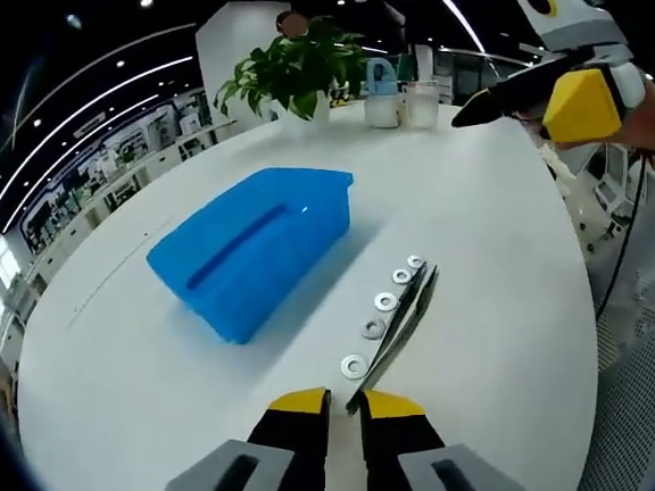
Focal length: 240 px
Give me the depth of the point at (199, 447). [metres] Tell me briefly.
Looks like 0.094 meters.
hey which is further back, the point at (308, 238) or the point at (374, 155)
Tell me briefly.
Farther: the point at (374, 155)
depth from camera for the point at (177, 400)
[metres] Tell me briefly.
About 0.120 meters from the camera.
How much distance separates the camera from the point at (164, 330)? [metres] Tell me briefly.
0.173 meters.
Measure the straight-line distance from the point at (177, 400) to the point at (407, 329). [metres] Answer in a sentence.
My estimate is 0.174 meters.
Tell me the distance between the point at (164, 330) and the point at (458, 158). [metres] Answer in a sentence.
I get 0.493 meters.
